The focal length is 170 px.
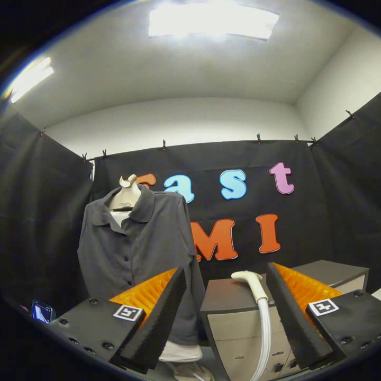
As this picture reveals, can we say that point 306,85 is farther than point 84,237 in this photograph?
Yes

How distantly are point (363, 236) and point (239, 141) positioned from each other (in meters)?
1.401

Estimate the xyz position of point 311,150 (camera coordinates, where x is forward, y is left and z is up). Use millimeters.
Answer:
(1398, -1200, 490)

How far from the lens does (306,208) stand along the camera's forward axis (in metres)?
1.159

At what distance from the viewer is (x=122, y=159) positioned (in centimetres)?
148.9

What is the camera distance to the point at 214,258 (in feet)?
3.597

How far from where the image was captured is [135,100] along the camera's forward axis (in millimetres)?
2531

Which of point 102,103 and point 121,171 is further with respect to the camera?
point 102,103

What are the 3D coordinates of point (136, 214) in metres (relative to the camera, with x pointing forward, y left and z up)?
(0.558, 0.183, -0.091)

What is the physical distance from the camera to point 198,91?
7.984ft

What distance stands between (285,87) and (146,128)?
2.372 metres

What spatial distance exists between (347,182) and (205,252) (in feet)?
4.237

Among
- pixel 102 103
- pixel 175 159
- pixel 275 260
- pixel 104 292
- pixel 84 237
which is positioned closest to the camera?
pixel 104 292

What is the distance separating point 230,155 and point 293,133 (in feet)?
5.340

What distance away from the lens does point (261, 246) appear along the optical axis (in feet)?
3.597

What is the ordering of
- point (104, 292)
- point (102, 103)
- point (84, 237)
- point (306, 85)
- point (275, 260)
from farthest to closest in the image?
point (102, 103)
point (306, 85)
point (275, 260)
point (84, 237)
point (104, 292)

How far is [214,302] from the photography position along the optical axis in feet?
1.295

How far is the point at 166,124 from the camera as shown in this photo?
92.33 inches

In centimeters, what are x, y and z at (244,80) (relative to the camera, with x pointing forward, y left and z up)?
(211.0, -72.6, 202.0)

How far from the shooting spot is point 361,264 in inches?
26.28

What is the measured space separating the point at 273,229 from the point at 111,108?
10.696 feet

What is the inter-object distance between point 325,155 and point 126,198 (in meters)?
1.654

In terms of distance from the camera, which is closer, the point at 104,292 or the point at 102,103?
the point at 104,292
